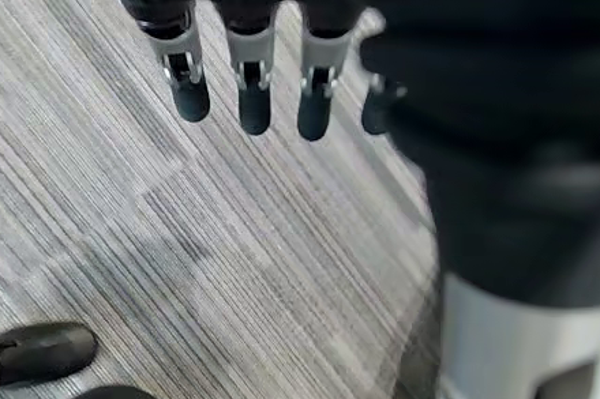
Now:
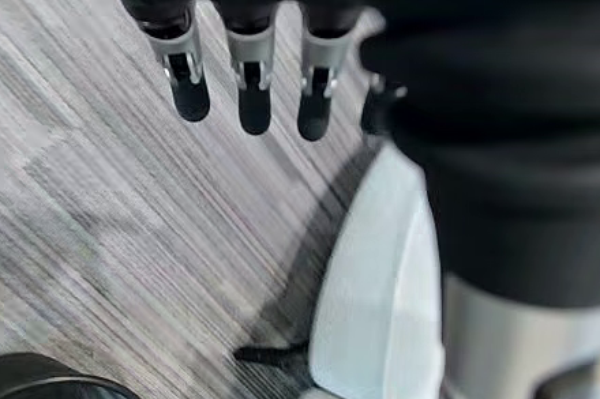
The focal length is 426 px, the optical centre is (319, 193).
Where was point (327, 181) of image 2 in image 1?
hidden
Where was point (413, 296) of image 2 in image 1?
hidden
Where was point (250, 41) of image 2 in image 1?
on the gripper
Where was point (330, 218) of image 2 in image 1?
hidden
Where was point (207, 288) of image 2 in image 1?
[315, 338]
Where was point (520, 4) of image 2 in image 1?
on the gripper
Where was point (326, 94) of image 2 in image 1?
on the gripper
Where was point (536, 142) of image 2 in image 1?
on the gripper
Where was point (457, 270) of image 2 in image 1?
on the gripper
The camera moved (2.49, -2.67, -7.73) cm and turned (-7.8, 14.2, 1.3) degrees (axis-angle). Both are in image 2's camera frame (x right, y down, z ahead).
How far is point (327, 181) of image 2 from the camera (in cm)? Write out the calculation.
In image 1: hidden, so can't triangulate
Estimated depth: about 85.8 cm
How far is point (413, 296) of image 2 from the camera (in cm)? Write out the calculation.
In image 1: hidden, so can't triangulate
Estimated depth: about 54.2 cm
